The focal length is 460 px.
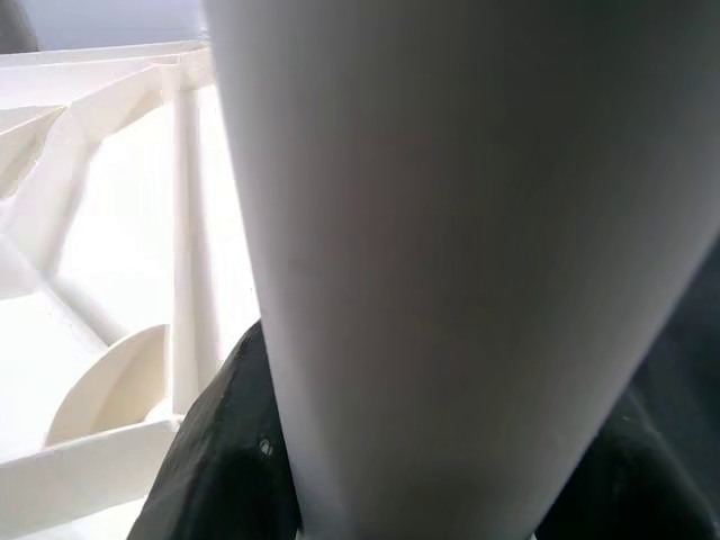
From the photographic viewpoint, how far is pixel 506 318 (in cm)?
5.3

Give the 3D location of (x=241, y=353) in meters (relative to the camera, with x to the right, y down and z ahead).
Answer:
(-0.018, 0.013, 0.071)

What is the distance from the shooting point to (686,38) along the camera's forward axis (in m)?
0.04

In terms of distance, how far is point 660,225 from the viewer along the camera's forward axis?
0.161 ft

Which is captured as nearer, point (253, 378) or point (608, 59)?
point (608, 59)

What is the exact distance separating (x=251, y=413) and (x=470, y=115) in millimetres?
45

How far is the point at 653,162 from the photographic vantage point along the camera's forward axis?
0.04m

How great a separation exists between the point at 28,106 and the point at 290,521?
36.6 cm

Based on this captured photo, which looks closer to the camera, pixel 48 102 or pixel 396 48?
pixel 396 48

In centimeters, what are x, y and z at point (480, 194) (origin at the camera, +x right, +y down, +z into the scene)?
(1.2, -0.7, 4.6)

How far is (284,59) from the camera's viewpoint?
46 mm

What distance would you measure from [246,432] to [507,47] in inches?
2.05

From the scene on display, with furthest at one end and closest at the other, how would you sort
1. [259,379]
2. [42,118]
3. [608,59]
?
[42,118]
[259,379]
[608,59]

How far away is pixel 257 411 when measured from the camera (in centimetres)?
6.0

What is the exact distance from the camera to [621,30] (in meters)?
0.04

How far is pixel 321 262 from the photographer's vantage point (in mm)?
54

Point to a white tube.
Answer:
(449, 258)

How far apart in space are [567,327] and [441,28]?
36 mm
